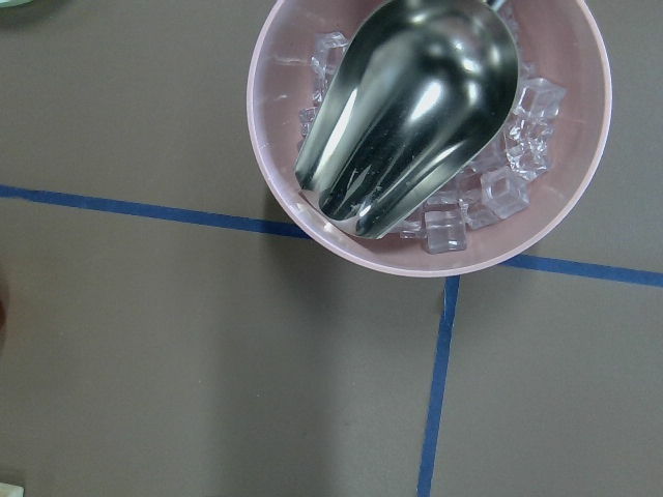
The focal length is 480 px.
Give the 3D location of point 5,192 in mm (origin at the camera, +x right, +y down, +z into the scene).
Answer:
(-261, -44, 382)

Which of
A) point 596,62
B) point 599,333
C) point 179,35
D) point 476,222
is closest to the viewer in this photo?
point 596,62

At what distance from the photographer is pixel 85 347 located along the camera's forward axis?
0.376 meters

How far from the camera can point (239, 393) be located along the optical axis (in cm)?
36.7

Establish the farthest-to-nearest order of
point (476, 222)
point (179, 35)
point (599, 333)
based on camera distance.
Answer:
point (179, 35), point (599, 333), point (476, 222)

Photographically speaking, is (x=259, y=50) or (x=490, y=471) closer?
(x=259, y=50)

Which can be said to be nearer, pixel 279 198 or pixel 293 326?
pixel 279 198

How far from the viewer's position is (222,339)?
0.368 meters

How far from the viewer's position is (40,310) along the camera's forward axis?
37.9cm

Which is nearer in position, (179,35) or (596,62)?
(596,62)

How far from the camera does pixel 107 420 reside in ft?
1.226

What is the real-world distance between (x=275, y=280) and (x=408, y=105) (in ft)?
0.538

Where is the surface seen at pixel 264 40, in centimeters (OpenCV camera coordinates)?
(-3.9, -11.9, 27.6)

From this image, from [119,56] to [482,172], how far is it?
29.1 centimetres

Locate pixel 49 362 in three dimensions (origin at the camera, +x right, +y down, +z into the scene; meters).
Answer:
(-0.224, 0.092, 0.377)

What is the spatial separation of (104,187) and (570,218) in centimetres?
35.6

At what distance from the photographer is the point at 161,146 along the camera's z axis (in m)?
0.373

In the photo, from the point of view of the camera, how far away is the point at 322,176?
296 mm

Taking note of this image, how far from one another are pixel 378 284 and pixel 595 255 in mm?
159

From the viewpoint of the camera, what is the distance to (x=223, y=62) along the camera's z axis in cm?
37.1

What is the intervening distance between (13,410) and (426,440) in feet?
1.063

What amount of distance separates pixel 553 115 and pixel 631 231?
11.5 centimetres

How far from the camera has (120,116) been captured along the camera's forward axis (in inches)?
14.80
